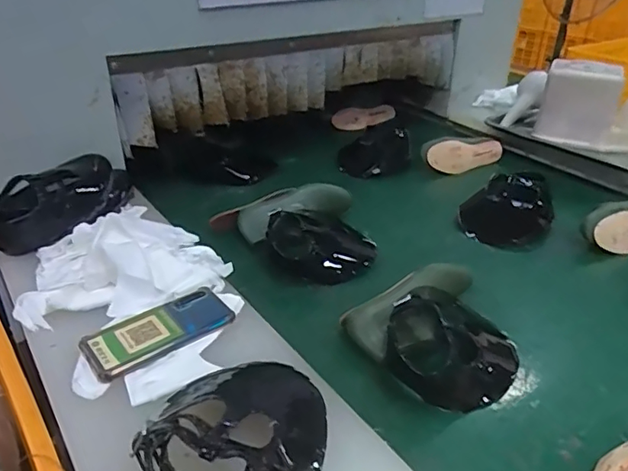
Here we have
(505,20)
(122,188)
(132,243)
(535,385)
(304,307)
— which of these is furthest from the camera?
(505,20)

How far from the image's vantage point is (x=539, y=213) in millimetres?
930

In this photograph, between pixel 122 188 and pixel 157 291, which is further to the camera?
pixel 122 188

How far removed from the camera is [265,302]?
0.78 metres

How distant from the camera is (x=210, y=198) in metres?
1.03

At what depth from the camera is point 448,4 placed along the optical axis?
1.18 metres

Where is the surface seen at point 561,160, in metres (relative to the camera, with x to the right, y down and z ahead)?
(0.543, -0.164, 1.145)

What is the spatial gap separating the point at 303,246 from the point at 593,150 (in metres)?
0.69

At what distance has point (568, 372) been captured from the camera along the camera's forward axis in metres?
0.64

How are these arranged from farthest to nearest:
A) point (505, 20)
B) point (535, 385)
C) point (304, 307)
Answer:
point (505, 20) > point (304, 307) > point (535, 385)

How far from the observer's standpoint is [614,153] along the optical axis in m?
1.10

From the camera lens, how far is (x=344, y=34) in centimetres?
107.4

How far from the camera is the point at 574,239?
3.036 ft

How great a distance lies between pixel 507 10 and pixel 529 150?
40.0 cm

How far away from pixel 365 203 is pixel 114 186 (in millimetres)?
517

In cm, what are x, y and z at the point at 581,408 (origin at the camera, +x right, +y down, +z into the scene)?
(30.7, 19.8, 59.4)

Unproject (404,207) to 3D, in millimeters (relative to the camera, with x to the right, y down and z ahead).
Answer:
(200, -63, 1166)

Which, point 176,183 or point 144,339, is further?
point 176,183

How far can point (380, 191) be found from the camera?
1137 millimetres

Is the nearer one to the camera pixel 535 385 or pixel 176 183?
pixel 535 385

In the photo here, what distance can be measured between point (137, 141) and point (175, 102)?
0.10 metres

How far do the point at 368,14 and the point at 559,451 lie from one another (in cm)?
87.0

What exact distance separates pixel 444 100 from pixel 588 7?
1.57 meters
